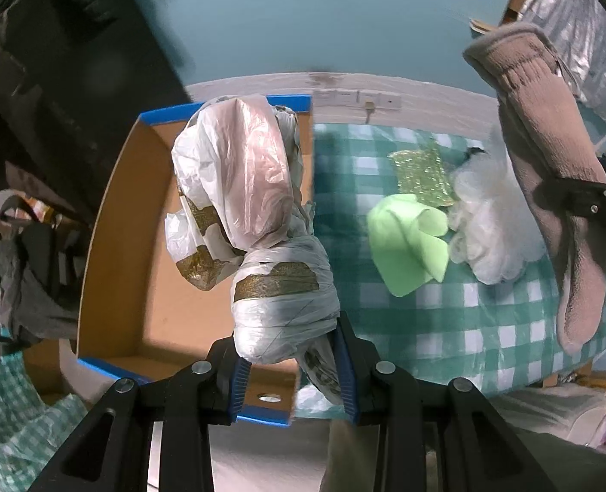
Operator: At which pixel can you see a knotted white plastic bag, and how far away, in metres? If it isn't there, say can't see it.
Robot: (258, 226), 0.086 metres
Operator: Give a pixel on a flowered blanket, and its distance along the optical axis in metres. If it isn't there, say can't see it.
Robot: can't see it
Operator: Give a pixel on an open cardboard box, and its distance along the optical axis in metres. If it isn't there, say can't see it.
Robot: (121, 235), 0.255 metres
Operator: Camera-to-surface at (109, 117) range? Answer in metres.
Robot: about 0.485 metres
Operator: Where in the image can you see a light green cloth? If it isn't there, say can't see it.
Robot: (405, 243)
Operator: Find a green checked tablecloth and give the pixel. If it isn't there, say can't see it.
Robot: (443, 325)
